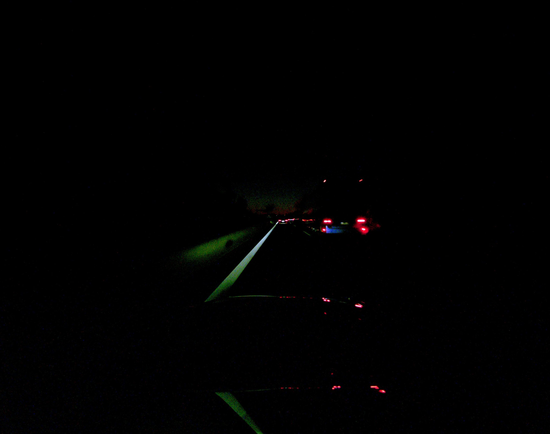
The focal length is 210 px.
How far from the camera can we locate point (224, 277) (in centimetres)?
510

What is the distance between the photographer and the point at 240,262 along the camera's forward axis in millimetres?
6931

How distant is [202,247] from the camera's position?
22.1 ft

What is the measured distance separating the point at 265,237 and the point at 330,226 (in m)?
5.30

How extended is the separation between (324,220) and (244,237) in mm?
5303

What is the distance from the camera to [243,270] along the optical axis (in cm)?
577

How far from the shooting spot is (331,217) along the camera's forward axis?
11877 millimetres

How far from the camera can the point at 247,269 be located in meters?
5.93

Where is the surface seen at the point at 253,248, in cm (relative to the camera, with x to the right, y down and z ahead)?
(-119, 156, 982)

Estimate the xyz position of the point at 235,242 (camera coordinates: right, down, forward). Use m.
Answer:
(-2.30, 1.41, 11.02)

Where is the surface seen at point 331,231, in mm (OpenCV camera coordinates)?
(3037, 908, 11922)

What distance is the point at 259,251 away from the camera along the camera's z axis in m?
8.98

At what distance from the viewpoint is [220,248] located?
27.5ft

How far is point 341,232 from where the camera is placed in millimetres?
11876
